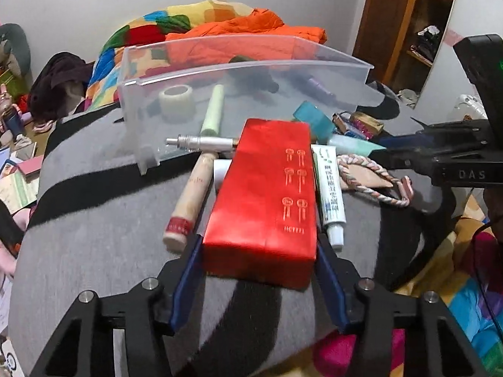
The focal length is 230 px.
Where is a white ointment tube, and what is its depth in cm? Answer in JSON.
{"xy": [325, 154], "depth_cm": 16.7}
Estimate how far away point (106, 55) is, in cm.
59.1
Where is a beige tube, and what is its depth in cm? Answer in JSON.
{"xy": [180, 223], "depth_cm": 12.4}
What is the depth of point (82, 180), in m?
0.153
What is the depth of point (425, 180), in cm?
19.0
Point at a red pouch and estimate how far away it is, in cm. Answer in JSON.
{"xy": [262, 232], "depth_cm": 10.9}
